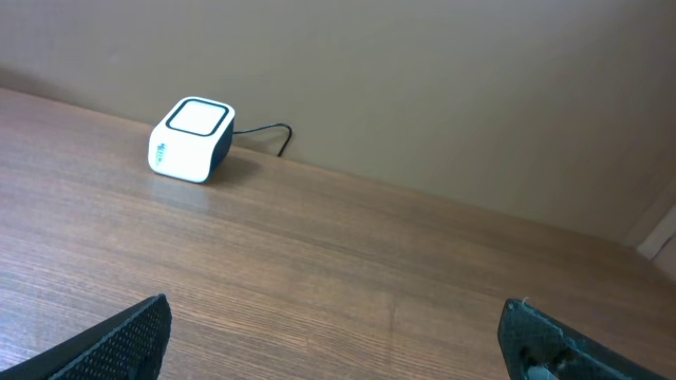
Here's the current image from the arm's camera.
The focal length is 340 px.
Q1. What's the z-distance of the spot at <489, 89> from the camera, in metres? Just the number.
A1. 0.542

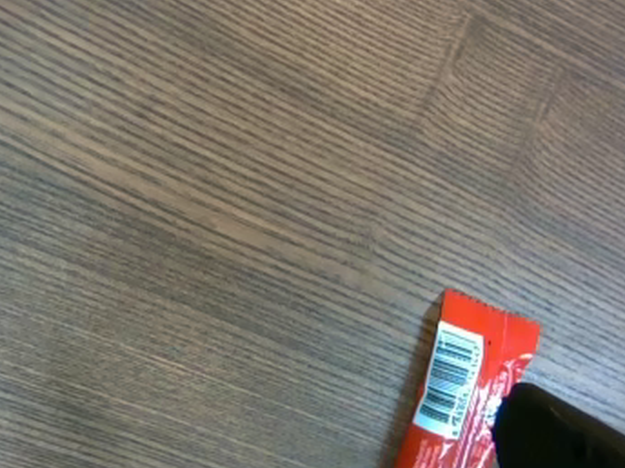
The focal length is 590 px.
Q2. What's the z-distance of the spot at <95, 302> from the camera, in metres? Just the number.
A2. 0.158

